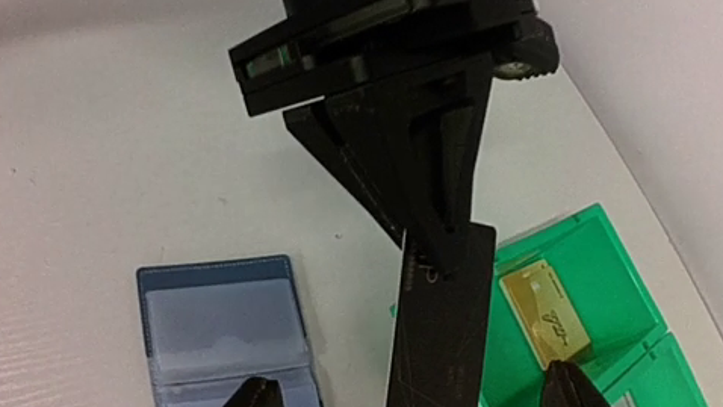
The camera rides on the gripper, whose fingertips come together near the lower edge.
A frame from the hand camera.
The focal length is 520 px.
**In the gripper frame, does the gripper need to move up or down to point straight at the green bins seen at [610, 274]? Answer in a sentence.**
For pointing at the green bins seen at [610, 274], the required vertical shift in the gripper frame is down.

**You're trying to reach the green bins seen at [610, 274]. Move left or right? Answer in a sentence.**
The green bins lie to the gripper's right.

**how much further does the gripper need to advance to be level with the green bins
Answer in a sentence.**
Along the gripper's pointing direction, the green bins lie ahead of the fingertips by 23.3 cm.

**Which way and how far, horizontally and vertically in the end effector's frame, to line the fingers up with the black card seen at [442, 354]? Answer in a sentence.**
In gripper coordinates, pointing the fingers straight at the black card seen at [442, 354] calls for a shift of 1.6 cm right and 6.6 cm down.

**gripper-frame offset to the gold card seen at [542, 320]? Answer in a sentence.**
Using the gripper's own axes, the move from the fingertips to the gold card seen at [542, 320] is 11.7 cm right, 22.1 cm down and 22.7 cm forward.

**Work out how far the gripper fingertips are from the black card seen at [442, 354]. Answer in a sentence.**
Measured from the fingertips, the black card seen at [442, 354] is 9.5 cm away.

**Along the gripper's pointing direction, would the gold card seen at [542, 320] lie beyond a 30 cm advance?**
No.

